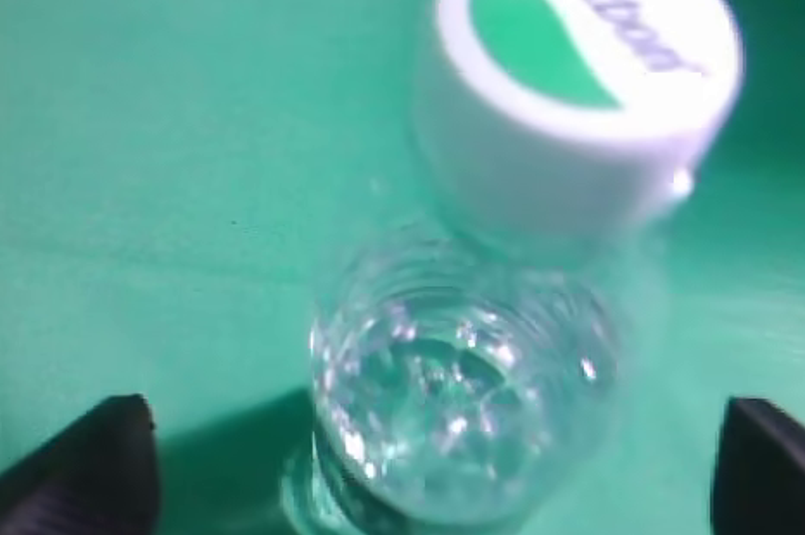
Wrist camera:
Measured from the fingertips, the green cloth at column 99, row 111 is 204 mm away.
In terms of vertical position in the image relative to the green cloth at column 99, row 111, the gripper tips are further down.
